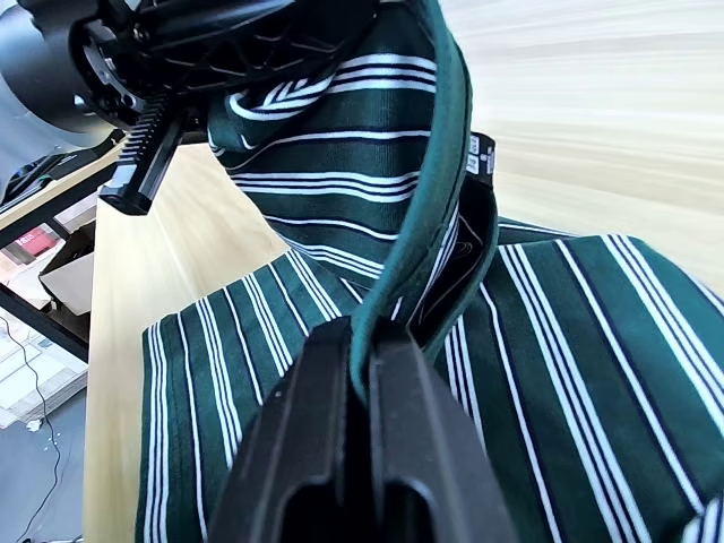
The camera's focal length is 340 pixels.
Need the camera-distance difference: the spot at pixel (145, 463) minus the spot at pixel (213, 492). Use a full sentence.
The difference in camera distance, the spot at pixel (145, 463) minus the spot at pixel (213, 492), is 1.0 inches.

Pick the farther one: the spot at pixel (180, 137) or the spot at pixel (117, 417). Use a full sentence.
Comparing the spot at pixel (117, 417) and the spot at pixel (180, 137), the more distant object is the spot at pixel (117, 417).

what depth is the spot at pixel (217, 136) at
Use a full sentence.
The depth at the spot at pixel (217, 136) is 5.2 inches.

